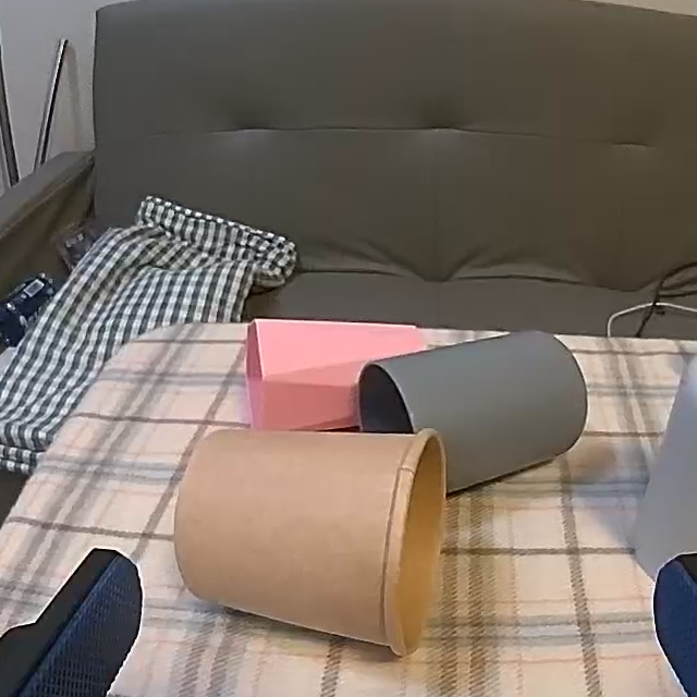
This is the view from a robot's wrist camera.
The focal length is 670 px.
Operator: Tell me how wide the brown paper cup seen at <296, 528> is. Answer in centimeters. Leave out the unit.
Robot: 7.1
Operator: Order the brown paper cup seen at <296, 528> and the grey cup seen at <508, 405> by distance to the camera: which is closest?
Robot: brown paper cup
Operator: Please give distance of the pink box-shaped cup seen at <302, 366> from the grey cup seen at <508, 405>. Answer in centimeters. Leave out the unit.
Robot: 10.3
